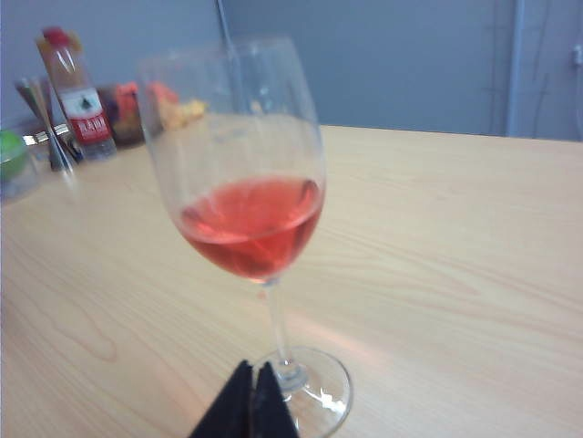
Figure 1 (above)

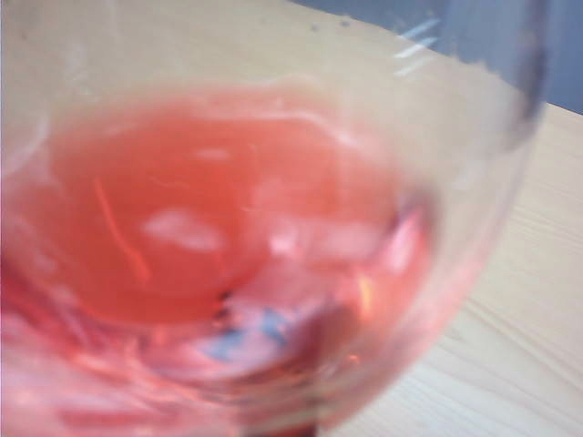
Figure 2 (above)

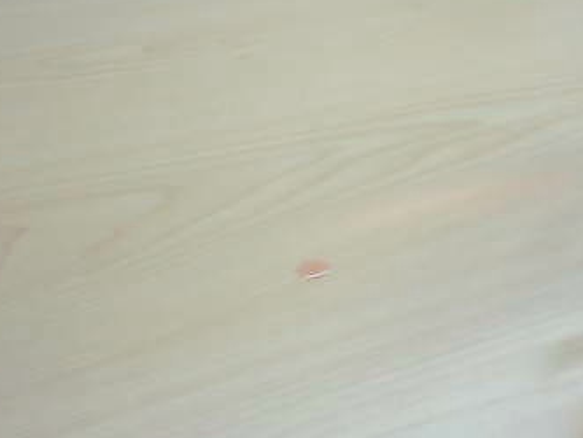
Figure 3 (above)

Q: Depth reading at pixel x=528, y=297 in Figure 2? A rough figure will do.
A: Around 31 cm
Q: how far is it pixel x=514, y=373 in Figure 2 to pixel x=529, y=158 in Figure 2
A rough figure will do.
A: Around 26 cm
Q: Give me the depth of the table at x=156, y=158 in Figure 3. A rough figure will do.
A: Around 44 cm
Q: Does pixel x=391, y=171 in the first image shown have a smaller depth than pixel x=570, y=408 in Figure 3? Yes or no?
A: No
